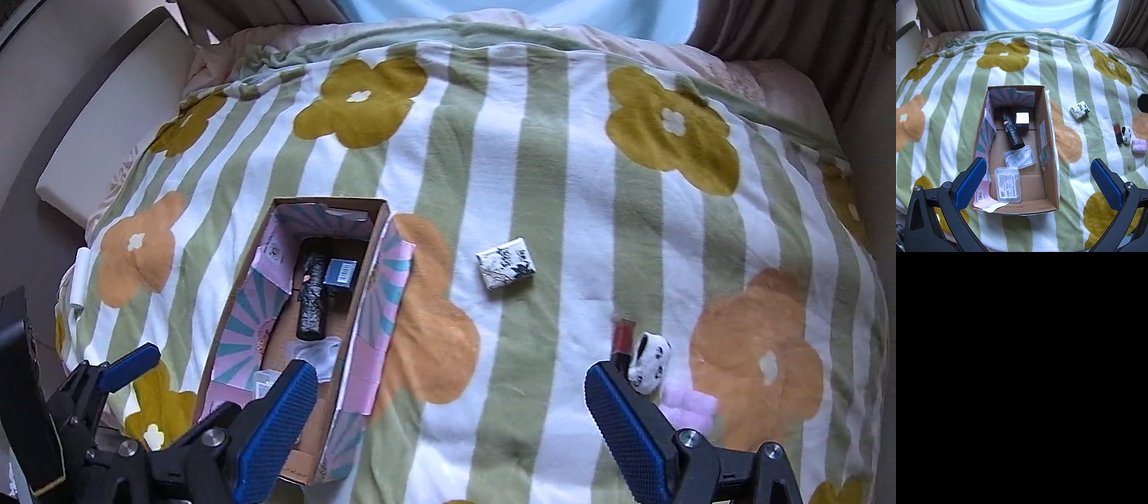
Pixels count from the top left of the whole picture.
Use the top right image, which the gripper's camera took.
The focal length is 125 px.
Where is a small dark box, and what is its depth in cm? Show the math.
Location: (1022, 119)
Edge pixels: (1022, 111), (1022, 135)
Apparent span = 135 − 111 = 24 px
Physical span ≈ 7.3 cm
Distance = focal length × physical span / apparent span = 125 × 7.3 / 24 = 38.0 cm
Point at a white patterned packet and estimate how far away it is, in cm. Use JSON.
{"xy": [1080, 110], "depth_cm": 43.8}
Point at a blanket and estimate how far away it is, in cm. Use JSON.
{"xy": [1079, 60], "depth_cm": 56.1}
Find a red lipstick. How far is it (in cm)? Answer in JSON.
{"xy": [1118, 133], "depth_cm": 42.2}
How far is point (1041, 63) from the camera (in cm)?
51.5
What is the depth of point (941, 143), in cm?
33.5
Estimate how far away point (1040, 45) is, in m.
0.568
